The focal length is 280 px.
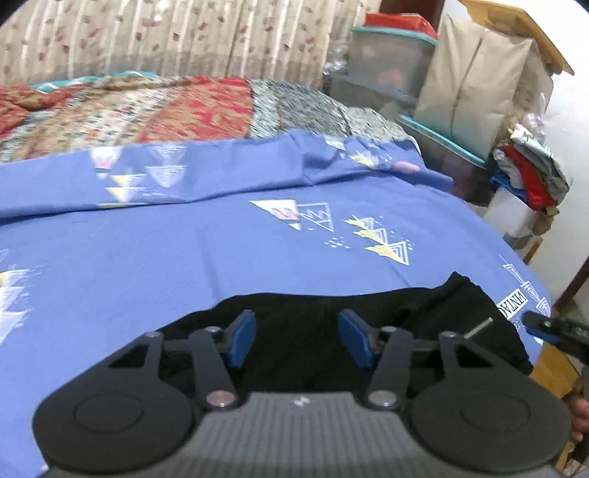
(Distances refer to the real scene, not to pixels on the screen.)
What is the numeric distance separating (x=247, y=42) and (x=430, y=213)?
3.565 feet

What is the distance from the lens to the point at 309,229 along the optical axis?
45.3 centimetres

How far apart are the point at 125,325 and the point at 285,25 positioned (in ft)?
4.392

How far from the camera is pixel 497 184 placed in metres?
0.619

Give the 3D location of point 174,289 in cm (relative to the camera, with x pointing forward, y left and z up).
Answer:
(30.4, 15.2, -4.0)

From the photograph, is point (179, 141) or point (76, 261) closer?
point (76, 261)

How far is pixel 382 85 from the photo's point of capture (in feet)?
3.027

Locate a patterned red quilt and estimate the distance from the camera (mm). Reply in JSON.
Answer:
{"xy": [165, 107], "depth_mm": 538}

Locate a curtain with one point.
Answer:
[165,37]

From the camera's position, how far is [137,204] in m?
0.413

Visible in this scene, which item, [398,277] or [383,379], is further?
[398,277]

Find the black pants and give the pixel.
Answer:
(313,331)

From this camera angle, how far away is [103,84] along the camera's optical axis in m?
0.632

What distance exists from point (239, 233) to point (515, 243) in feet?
2.515

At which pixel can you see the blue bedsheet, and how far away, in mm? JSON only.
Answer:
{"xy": [183, 257], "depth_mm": 347}

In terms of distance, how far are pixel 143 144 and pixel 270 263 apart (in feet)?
1.190

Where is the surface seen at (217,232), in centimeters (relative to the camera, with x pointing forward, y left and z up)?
(40.0, 12.8, 3.5)

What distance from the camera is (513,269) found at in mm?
485

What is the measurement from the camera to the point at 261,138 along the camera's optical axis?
23.37 inches

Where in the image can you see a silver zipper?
(478, 328)

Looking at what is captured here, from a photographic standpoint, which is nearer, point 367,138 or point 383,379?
point 383,379

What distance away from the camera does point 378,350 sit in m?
0.096
